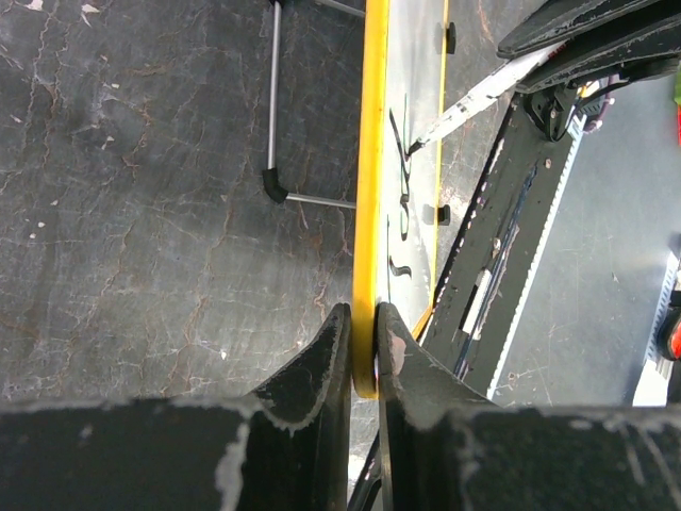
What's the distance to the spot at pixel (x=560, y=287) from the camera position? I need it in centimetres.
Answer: Roughly 54.9 centimetres from the viewpoint.
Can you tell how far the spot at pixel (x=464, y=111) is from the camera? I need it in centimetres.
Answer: The camera is 18.8 centimetres from the spot at pixel (x=464, y=111).
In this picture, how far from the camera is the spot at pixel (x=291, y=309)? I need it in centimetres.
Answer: Approximately 34.5 centimetres.
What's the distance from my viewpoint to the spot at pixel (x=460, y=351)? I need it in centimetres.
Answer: About 45.2 centimetres.
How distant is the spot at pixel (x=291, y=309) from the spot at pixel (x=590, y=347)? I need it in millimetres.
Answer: Roughly 454 millimetres.
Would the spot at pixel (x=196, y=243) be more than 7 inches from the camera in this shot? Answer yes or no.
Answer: Yes
